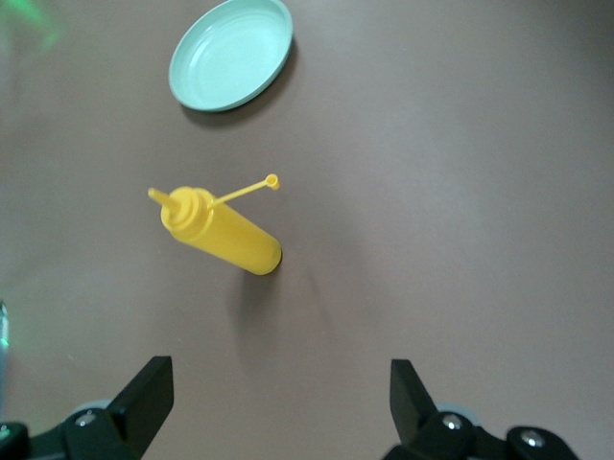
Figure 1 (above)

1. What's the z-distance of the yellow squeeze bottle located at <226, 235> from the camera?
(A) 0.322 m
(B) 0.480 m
(A) 0.322 m
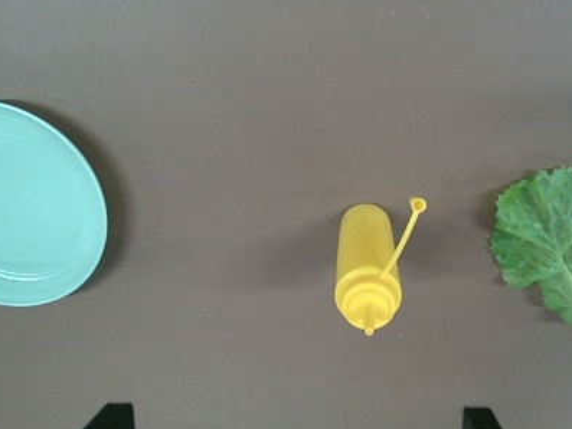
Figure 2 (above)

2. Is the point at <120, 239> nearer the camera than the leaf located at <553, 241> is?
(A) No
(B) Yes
(A) No
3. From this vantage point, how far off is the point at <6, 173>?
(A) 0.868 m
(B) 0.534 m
(B) 0.534 m
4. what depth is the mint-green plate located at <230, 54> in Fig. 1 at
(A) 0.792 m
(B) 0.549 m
(B) 0.549 m
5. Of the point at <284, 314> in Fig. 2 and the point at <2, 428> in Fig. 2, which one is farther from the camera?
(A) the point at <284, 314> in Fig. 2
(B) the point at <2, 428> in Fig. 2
(B) the point at <2, 428> in Fig. 2
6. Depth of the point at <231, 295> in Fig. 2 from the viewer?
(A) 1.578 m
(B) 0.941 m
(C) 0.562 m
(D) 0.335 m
(C) 0.562 m
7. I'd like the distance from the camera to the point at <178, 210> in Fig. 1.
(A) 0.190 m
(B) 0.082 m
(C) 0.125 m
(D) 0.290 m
(D) 0.290 m
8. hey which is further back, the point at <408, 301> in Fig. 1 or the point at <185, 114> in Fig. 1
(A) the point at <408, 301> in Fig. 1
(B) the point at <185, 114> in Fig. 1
(B) the point at <185, 114> in Fig. 1
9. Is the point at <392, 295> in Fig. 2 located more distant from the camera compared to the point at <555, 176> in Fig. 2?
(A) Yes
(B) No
(B) No
